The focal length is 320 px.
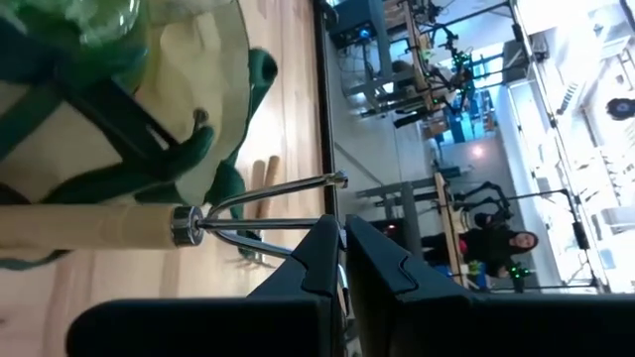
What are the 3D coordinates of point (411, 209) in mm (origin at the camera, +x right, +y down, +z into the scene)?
(857, 288, 2917)

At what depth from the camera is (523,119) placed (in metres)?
4.501

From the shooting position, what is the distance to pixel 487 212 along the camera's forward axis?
3.048 m

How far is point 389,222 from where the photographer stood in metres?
2.951

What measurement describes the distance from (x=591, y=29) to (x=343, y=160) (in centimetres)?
367.3

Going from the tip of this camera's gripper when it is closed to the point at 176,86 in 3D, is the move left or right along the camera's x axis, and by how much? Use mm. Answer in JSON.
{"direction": "left", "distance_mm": 103}

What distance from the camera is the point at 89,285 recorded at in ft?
0.744

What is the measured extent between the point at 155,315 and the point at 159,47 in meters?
0.228

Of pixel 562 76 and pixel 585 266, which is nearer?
pixel 585 266

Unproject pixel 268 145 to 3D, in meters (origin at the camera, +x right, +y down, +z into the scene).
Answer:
(-0.069, -0.047, 0.469)

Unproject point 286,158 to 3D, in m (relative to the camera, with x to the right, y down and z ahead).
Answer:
(-0.047, -0.031, 0.509)

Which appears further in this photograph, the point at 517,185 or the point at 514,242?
the point at 517,185

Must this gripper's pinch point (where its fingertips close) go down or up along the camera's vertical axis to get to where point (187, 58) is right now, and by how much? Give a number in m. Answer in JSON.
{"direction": "up", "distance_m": 0.098}

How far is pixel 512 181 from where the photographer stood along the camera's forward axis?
172.28 inches

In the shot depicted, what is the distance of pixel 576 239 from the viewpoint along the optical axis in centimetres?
326.1

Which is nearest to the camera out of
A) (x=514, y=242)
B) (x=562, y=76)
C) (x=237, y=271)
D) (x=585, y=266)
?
(x=237, y=271)

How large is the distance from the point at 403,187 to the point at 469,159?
215.8cm

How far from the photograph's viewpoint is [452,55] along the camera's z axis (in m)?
3.548

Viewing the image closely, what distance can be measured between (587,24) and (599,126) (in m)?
1.275

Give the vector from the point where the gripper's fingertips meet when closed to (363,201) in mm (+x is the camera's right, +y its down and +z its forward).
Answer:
(483, 231, 3264)

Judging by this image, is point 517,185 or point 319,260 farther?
point 517,185

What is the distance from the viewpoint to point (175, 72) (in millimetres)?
213

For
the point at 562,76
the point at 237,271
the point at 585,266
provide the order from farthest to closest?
the point at 562,76 > the point at 585,266 > the point at 237,271

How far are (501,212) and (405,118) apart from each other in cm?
175.4

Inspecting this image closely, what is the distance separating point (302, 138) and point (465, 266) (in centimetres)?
275.3

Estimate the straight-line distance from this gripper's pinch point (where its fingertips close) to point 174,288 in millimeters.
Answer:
239

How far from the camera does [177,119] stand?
0.692 ft
